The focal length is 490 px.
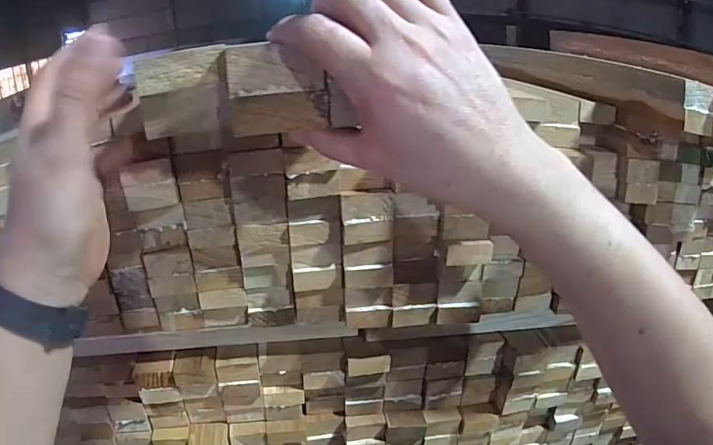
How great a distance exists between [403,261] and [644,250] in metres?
0.288

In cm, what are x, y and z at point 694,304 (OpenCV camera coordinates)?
(20.7, 3.3, 24.2)

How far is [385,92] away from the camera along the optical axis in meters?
0.221

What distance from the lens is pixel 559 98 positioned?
1.535 ft

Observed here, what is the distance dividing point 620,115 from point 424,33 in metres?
0.355

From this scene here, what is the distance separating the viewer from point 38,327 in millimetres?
193

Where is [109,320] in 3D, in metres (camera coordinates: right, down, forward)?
(-0.282, 0.104, 0.500)

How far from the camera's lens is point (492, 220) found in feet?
0.823

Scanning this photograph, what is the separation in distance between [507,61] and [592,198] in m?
0.552

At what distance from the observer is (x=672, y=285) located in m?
0.238

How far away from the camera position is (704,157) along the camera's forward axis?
52.4 cm

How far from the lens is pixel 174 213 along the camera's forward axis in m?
0.459

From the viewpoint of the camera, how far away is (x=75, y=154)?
194 millimetres

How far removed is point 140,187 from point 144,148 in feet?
0.125

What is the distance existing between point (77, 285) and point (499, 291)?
1.458 feet

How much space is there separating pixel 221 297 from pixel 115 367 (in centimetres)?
18.4

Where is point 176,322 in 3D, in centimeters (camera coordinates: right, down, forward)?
(-19.9, 10.8, 50.6)

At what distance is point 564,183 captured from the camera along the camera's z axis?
0.241 meters
